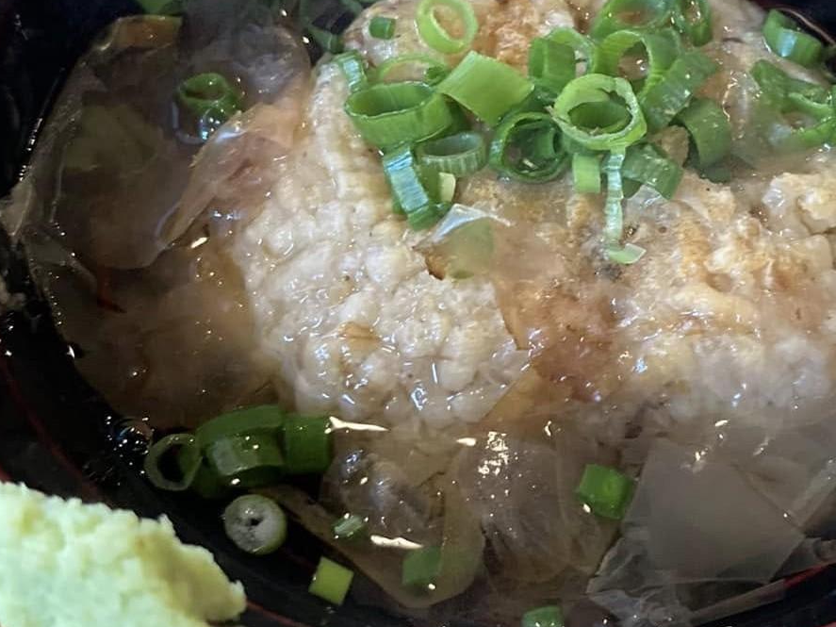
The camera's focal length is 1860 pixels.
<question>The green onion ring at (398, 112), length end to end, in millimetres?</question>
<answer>11mm end to end.</answer>
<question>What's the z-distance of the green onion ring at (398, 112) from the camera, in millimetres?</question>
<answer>188mm or so.</answer>
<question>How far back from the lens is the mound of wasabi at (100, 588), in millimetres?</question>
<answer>It's roughly 137mm from the lens.</answer>
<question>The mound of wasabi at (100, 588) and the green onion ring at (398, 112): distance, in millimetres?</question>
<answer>Looks like 65mm.</answer>
